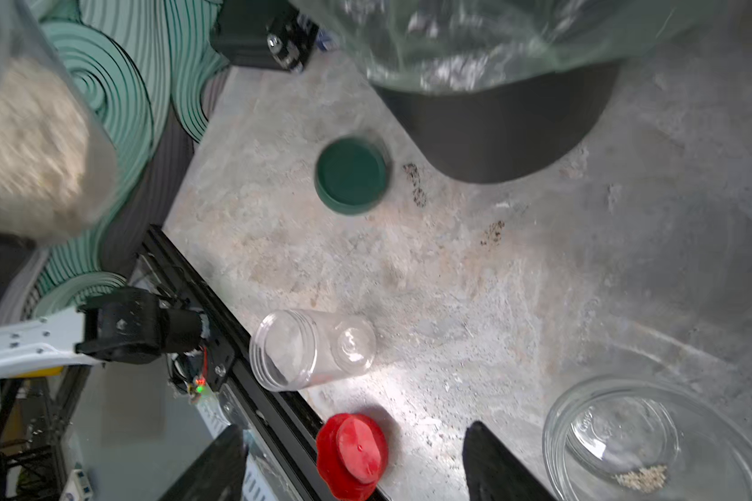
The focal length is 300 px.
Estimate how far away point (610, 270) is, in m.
0.24
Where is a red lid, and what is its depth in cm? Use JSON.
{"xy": [350, 440], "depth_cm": 31.5}
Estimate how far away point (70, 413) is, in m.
0.69
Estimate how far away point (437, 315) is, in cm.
30.4
